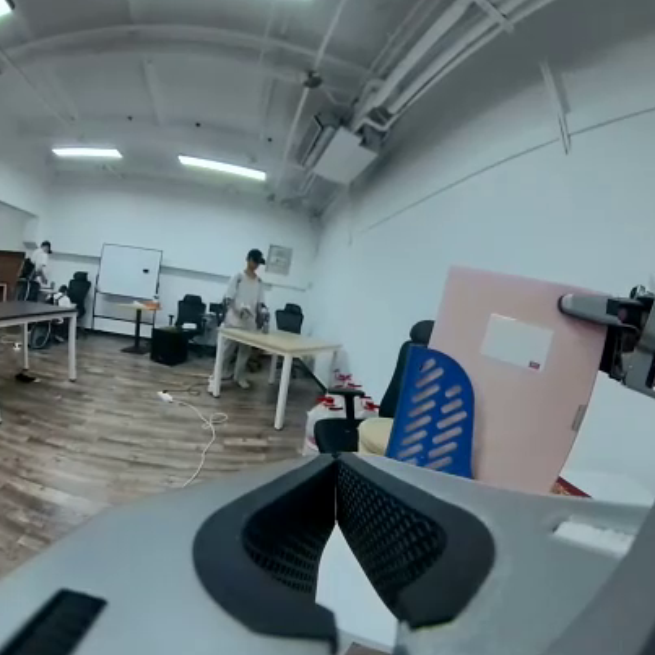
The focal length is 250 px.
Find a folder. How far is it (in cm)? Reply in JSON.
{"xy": [520, 384], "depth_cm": 27.8}
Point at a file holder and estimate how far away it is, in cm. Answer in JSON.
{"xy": [433, 412], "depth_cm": 34.8}
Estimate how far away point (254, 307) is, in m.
2.843
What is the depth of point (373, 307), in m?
2.418
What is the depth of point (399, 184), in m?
2.211
